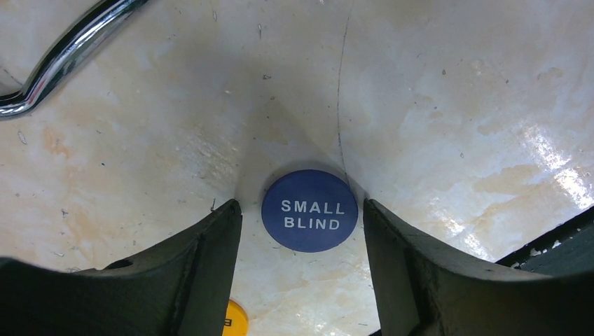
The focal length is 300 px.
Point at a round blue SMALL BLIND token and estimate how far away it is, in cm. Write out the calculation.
Position in the image: (310, 210)
Endpoints: (261, 211), (357, 211)
Apparent span = 357 - 261 = 96 px
Real span ~ 4.7 cm
Depth = focal length * real span / apparent span = 300 * 4.7 / 96 = 14.7 cm
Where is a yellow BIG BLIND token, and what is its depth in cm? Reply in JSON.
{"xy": [236, 318], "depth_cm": 18.7}
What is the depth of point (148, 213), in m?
0.156
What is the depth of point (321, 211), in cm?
14.8
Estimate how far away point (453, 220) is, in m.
0.154
